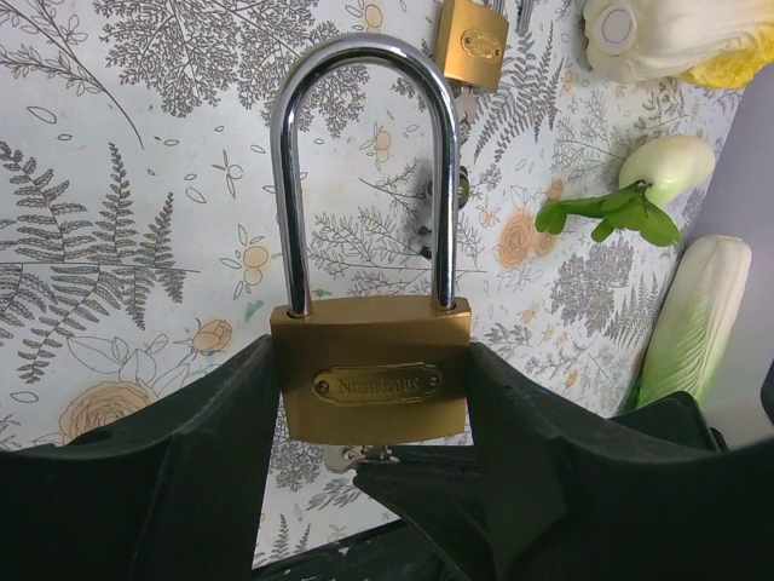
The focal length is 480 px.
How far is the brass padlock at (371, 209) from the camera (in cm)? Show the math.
Physical size ≈ 11.3 cm
Opposite edges: (371, 34), (371, 444)
Size in the image = 444 - 34 = 410 px
Distance = focal length * physical size / size in the image = 480 * 11.3 / 410 = 13.2 cm
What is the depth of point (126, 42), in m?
0.173
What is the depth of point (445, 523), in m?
0.186
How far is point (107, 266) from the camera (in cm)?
19.2
